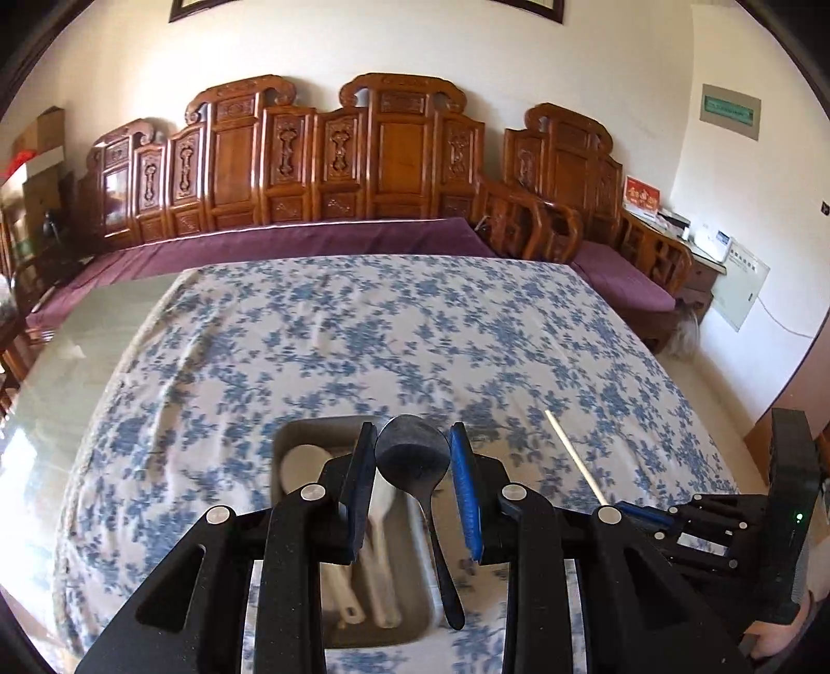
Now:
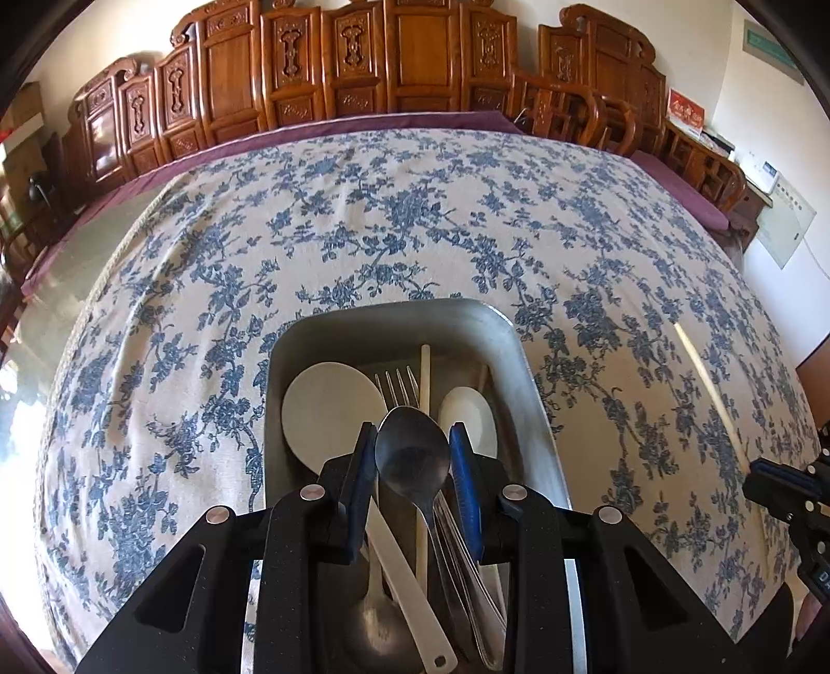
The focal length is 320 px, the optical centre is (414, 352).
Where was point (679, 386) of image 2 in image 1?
[548, 465]
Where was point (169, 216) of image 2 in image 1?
[184, 313]
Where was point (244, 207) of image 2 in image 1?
[245, 320]
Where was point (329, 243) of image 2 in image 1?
[306, 365]
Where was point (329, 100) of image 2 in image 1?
[316, 203]
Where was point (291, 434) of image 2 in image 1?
[281, 481]
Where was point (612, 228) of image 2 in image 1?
[521, 345]
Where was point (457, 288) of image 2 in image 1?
[386, 402]
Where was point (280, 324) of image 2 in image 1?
[274, 418]
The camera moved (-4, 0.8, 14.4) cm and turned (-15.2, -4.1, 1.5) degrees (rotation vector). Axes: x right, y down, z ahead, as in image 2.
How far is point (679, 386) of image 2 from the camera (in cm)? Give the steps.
Match in image 1: (548, 465)
Lens distortion: too large to triangulate
Depth by eye ≈ 19.9 cm
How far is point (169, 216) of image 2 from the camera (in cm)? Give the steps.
Match in image 1: (184, 313)
Lens distortion: too large to triangulate
Depth by eye ≈ 33.0 cm
